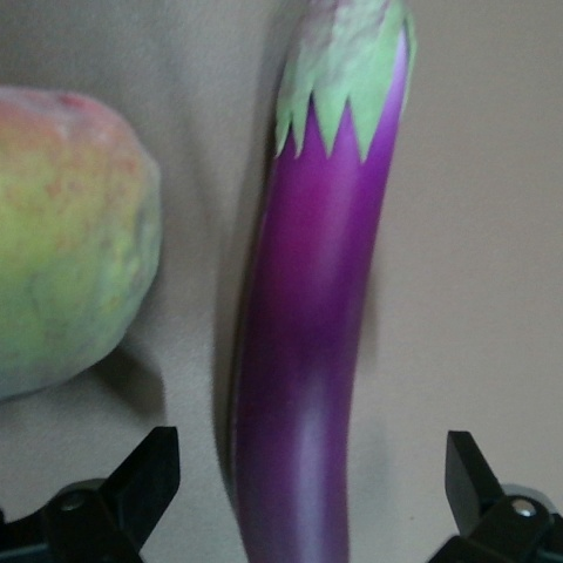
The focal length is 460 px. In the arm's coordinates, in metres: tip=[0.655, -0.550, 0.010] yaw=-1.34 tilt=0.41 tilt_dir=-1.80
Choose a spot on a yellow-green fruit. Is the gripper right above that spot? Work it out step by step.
Yellow-green fruit: at (62, 198)
Spot straight below the gripper: (312, 458)
Offset right in the image ≈ -0.055 m
Offset up in the image ≈ 0.098 m
Image right, in the arm's axes = (cos(yaw), sin(yaw)) = (cos(-1.34), sin(-1.34)) = (0.229, -0.973)
Image up, in the arm's axes = (-sin(yaw), cos(yaw)) = (0.973, 0.229)
Move = offset right × image right + offset up × image up = -0.055 × (0.229, -0.973) + 0.098 × (0.973, 0.229) = (0.083, 0.076) m
Target = tip + move = (0.655, -0.550) + (0.083, 0.076) = (0.738, -0.474) m
Length of the move = √(0.083² + 0.076²) = 0.113 m
Lined up (within 0.02 m)? 0.113 ≥ 0.02, so no
